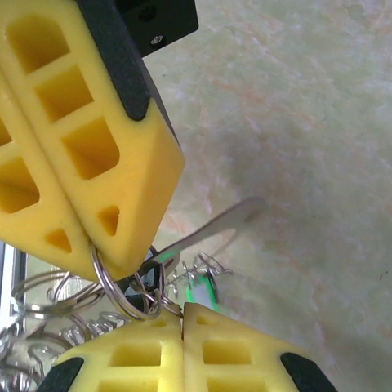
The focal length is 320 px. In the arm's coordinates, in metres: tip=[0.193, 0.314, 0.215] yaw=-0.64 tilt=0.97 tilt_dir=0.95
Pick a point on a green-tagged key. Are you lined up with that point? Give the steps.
Green-tagged key: pixel (222, 218)
Where the gripper would land, going straight down: (189, 363)
Offset right in the image ≈ 0.039 m
Offset up in the image ≈ 0.132 m
Image right, in the arm's axes = (cos(yaw), sin(yaw)) = (cos(-0.64), sin(-0.64)) = (0.802, -0.597)
Image up, in the arm's axes = (-sin(yaw), cos(yaw)) = (0.597, 0.802)
Move = offset right × image right + offset up × image up = 0.039 × (0.802, -0.597) + 0.132 × (0.597, 0.802) = (0.110, 0.083) m
Goal = tip + move = (0.193, 0.314) + (0.110, 0.083) = (0.303, 0.397) m
Distance to move = √(0.110² + 0.083²) = 0.138 m
Lined up (within 0.02 m)? 0.138 ≥ 0.02, so no
